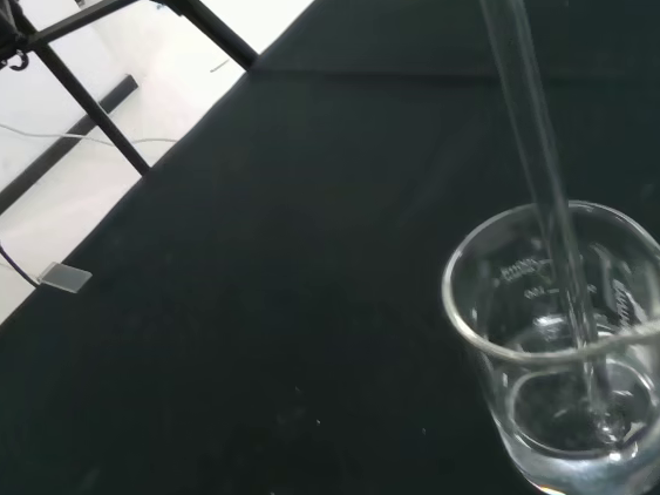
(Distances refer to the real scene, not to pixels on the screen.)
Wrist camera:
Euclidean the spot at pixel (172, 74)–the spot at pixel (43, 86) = 41.4cm
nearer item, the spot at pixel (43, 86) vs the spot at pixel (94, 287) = The spot at pixel (94, 287)
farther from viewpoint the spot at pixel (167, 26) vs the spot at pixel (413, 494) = The spot at pixel (167, 26)
